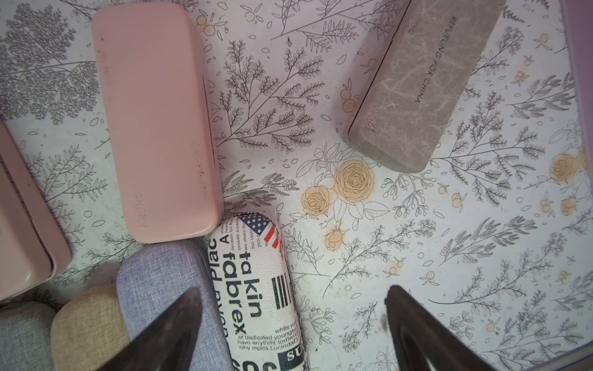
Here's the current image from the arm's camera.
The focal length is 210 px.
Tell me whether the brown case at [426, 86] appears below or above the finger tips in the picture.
above
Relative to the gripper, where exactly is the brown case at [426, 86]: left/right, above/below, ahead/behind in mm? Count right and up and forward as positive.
(97, 79, 105)
